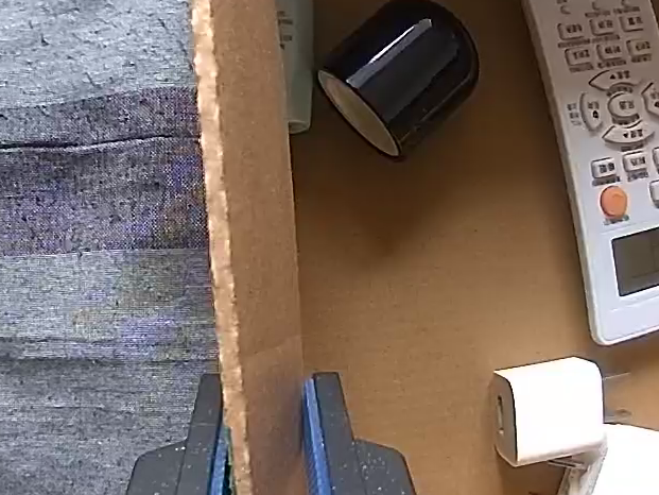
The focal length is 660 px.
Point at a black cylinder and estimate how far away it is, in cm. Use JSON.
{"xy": [403, 72], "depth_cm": 17.6}
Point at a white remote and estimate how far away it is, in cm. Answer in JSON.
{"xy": [616, 141], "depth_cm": 18.2}
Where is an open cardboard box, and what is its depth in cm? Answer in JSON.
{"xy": [244, 131], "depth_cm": 11.0}
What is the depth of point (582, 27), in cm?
18.2
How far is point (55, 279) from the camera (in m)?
0.212
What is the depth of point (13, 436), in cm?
20.8
